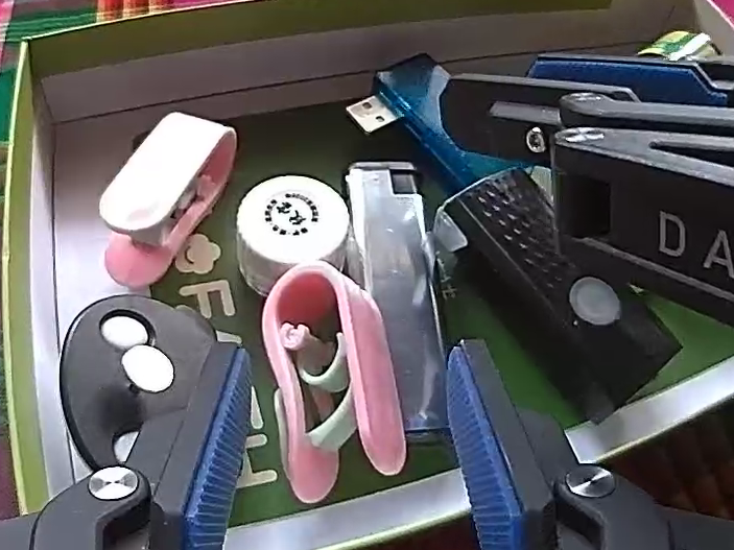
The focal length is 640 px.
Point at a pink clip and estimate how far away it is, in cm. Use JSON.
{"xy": [335, 373], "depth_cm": 12.9}
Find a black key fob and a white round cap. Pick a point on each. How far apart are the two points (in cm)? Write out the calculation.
Black key fob: at (125, 373), depth ≈ 11.9 cm
White round cap: at (288, 232), depth ≈ 14.8 cm
Offset across the image ≈ 4.0 cm
Depth offset = 14.8 - 11.9 = 2.9 cm
Distance = √(offset across the image² + depth offset²) = √(4.0² + 2.9²) = 4.9 cm
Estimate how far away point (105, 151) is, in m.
0.182
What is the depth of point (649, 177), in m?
0.075
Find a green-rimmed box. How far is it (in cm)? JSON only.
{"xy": [347, 5], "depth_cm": 18.9}
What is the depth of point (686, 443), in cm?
14.1
